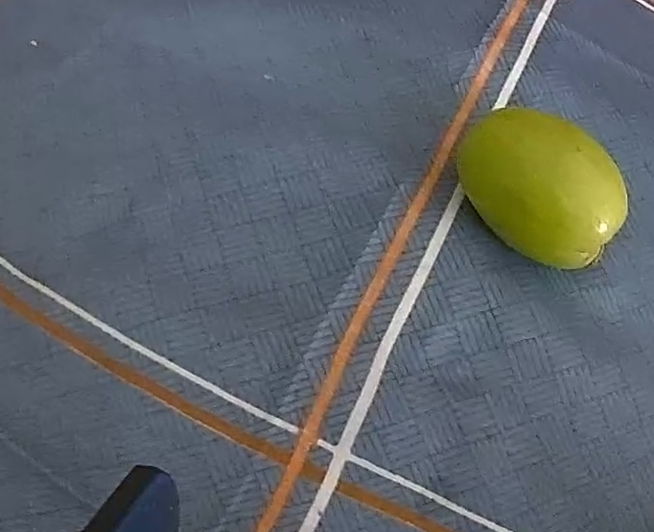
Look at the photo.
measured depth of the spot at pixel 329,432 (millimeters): 142
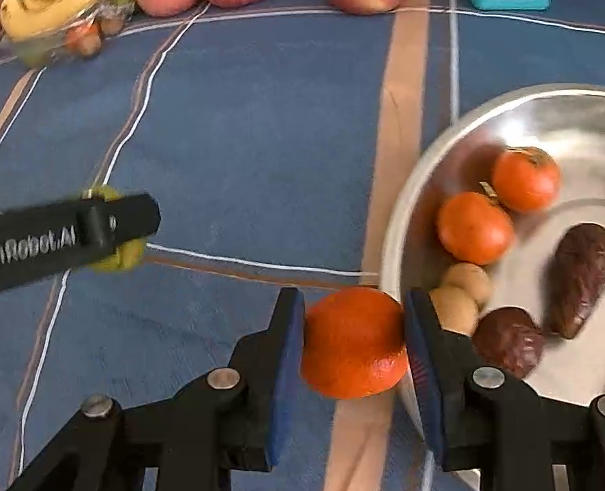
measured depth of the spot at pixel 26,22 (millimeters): 333
